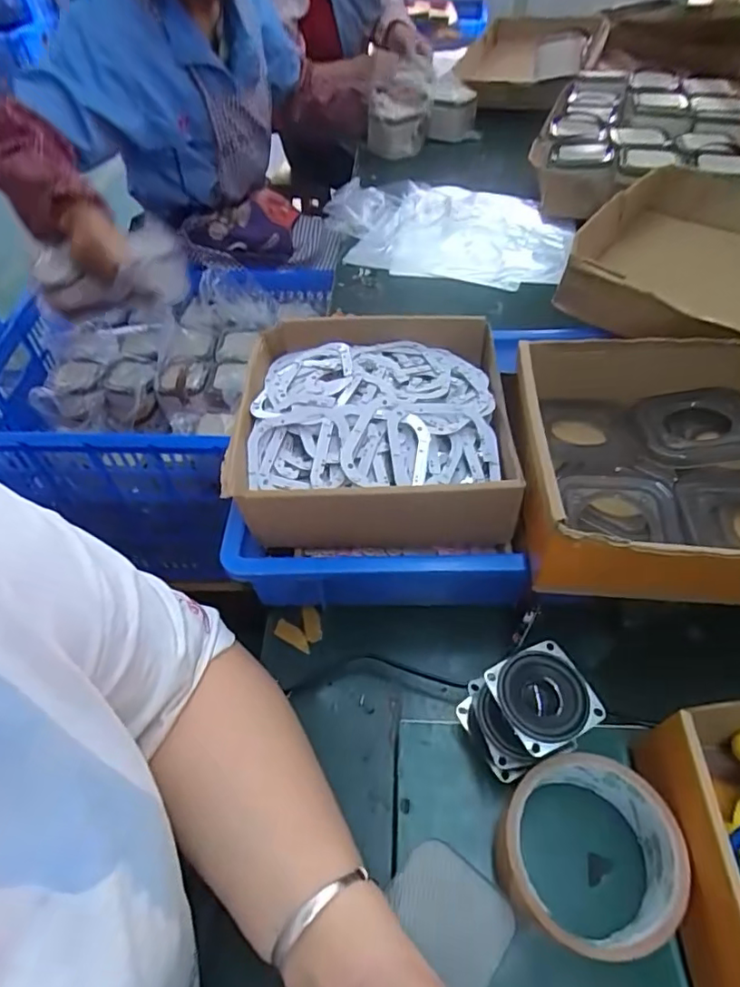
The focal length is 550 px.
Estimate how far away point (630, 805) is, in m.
0.268
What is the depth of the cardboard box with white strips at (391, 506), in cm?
45.4
